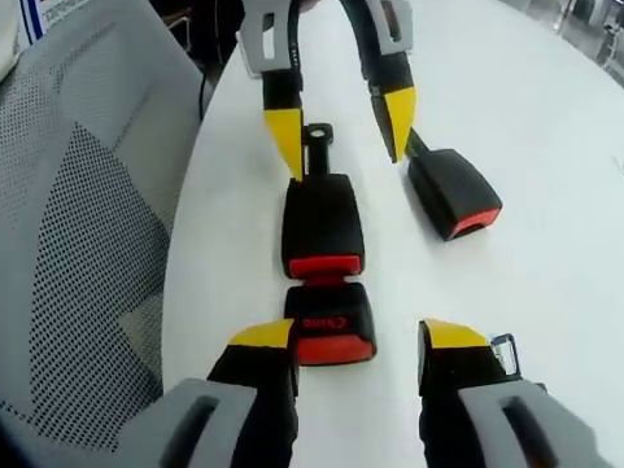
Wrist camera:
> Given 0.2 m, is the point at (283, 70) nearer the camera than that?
Yes
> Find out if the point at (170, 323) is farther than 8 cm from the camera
Yes
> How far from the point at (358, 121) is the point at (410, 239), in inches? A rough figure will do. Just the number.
6
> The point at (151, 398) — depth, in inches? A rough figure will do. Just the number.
6
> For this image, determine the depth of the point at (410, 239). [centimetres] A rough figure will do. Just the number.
20
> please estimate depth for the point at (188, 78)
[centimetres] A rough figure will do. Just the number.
28
